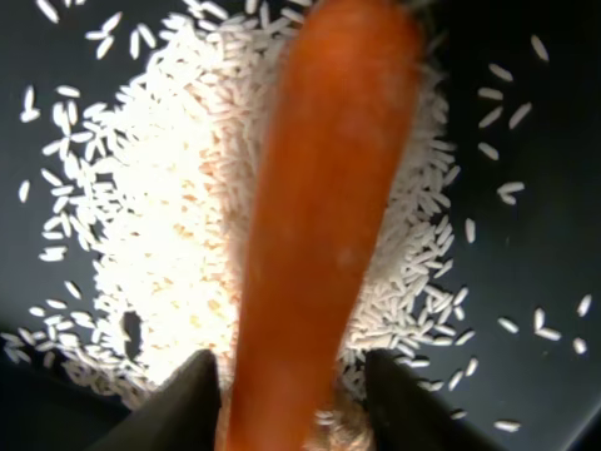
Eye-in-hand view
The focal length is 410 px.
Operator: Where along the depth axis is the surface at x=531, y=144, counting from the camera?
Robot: Its depth is about 10.5 centimeters.
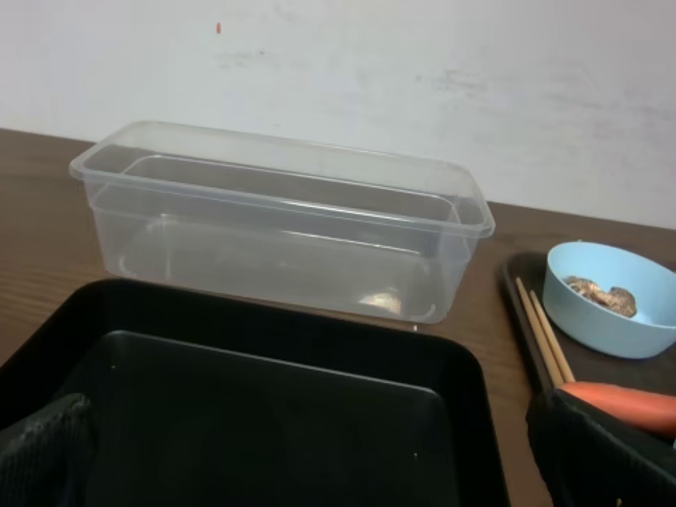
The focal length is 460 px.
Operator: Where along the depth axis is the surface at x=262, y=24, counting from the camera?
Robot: Its depth is about 52.4 centimeters.
